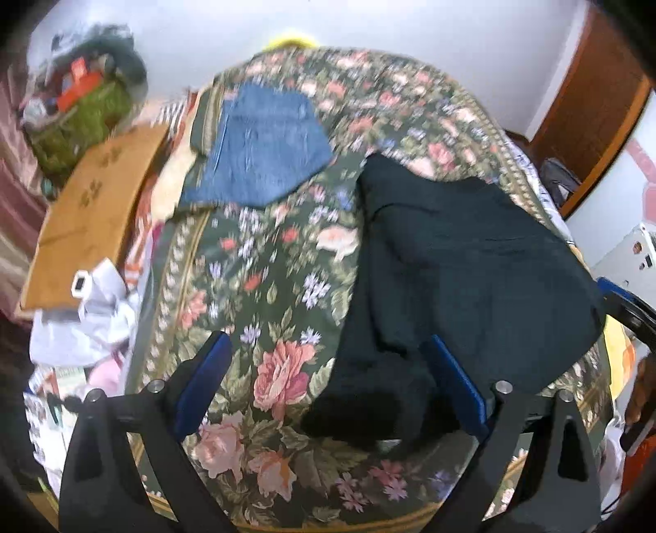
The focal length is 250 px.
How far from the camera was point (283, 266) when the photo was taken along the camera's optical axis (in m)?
0.22

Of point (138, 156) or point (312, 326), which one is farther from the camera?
point (138, 156)

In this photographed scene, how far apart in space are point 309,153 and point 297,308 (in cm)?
32.5

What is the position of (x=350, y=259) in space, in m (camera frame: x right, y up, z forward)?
(0.017, 0.004, 0.196)

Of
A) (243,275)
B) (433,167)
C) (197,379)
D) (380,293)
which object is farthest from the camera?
(433,167)

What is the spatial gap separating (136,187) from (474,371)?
564mm

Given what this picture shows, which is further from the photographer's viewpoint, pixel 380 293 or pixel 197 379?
pixel 380 293

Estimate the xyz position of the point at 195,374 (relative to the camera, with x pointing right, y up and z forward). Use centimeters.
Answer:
(-4.7, -3.9, 7.4)

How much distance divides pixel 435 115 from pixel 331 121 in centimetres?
22.0

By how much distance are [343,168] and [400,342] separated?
0.768 ft

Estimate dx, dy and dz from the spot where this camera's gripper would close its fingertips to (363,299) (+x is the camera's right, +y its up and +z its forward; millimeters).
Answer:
(23, 11, 34)

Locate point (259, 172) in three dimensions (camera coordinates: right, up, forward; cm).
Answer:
(-11.6, 15.3, 39.3)

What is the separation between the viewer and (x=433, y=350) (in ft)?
0.32

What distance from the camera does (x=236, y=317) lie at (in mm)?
230

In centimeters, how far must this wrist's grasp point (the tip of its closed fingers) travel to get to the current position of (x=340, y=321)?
3.4

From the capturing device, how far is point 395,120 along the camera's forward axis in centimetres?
35.7

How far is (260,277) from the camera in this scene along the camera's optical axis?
0.24 m

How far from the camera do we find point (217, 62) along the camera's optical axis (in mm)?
948

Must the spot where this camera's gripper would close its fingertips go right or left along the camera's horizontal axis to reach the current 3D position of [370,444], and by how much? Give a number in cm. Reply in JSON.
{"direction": "right", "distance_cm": 2.2}

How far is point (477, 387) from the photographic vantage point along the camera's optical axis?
0.215 feet

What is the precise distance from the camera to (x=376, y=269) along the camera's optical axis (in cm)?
17.0

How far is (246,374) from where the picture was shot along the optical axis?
17.6 centimetres

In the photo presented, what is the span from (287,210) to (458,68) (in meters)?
1.75

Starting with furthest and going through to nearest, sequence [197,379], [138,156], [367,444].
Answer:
[138,156] > [367,444] > [197,379]

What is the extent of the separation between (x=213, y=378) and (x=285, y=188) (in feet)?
1.12

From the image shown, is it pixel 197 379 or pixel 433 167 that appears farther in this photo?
pixel 433 167

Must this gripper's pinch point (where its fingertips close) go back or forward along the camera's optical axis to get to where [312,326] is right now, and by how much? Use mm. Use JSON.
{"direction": "forward", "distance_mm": 38}
